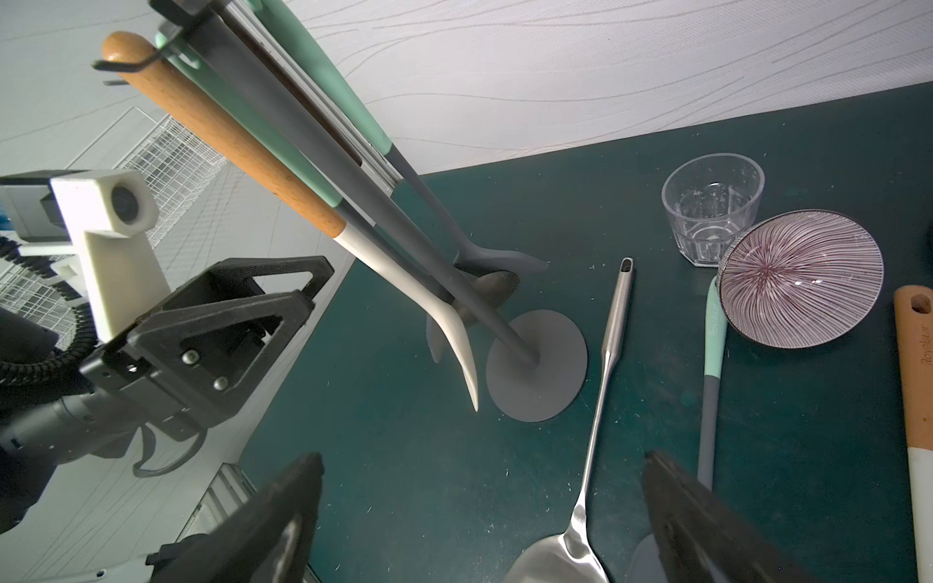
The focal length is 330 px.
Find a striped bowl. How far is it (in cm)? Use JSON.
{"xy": [802, 270], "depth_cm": 27.9}
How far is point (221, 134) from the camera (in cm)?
16.7
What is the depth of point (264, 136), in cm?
18.0
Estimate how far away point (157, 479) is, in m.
0.601
